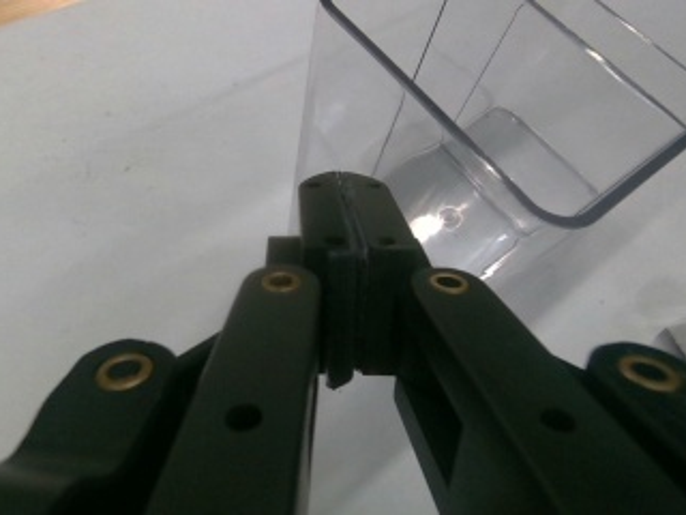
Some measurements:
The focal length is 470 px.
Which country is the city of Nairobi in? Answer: Nairobi is in Kenya.
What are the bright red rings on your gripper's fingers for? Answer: The rings are brass-coloured, not red.
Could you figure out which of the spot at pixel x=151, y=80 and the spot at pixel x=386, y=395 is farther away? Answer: The spot at pixel x=151, y=80
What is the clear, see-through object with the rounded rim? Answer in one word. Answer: Container
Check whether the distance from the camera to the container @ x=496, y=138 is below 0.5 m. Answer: Yes
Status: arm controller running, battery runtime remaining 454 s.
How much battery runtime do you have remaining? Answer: I have 454 s of battery runtime remaining.
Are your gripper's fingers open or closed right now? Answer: Closed.
